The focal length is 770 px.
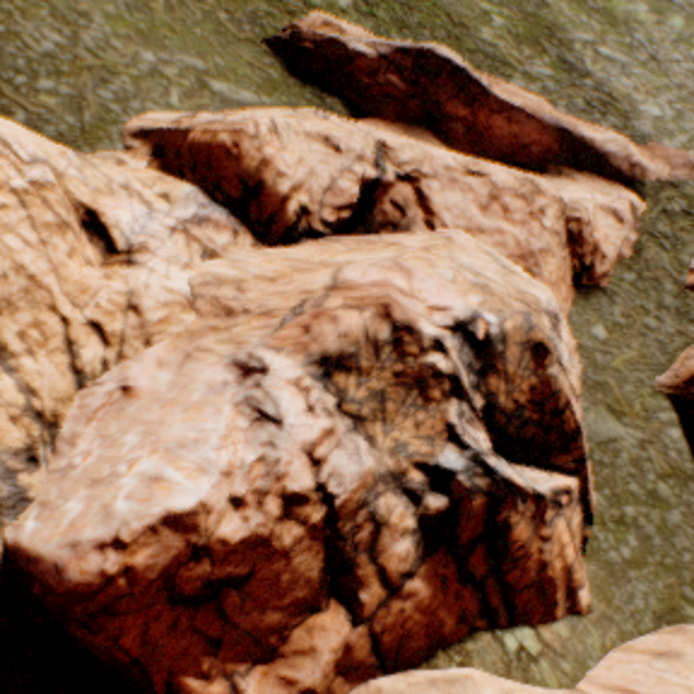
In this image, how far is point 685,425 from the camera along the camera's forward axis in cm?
2799

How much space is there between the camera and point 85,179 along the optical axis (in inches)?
846

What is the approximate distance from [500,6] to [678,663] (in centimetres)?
3684

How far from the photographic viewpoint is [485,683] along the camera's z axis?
641 inches

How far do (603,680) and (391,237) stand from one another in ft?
46.7

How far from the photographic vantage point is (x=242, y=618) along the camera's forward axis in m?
14.9

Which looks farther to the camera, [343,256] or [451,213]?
[451,213]

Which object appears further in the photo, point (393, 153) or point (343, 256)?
point (393, 153)

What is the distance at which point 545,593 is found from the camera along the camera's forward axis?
19.4 metres

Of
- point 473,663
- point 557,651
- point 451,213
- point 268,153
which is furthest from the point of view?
point 451,213

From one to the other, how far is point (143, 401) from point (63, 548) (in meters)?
4.70

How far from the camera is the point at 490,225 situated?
28.7m

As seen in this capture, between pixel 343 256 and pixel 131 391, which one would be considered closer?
pixel 131 391

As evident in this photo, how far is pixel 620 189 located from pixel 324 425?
25.3m

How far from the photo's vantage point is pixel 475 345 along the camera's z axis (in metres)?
18.9

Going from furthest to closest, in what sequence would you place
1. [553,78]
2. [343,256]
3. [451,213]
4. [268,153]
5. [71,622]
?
[553,78]
[451,213]
[268,153]
[343,256]
[71,622]

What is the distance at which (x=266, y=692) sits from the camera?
14834 millimetres

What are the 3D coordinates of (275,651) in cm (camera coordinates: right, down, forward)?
(-146, 625, 1518)

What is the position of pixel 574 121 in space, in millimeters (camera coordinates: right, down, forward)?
(10284, -10000, 36124)

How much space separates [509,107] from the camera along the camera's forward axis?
34031mm

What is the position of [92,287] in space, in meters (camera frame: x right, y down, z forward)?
(-6.32, -1.38, 19.31)

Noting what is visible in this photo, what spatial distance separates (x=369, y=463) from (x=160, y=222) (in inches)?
414

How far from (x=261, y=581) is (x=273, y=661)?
1706mm
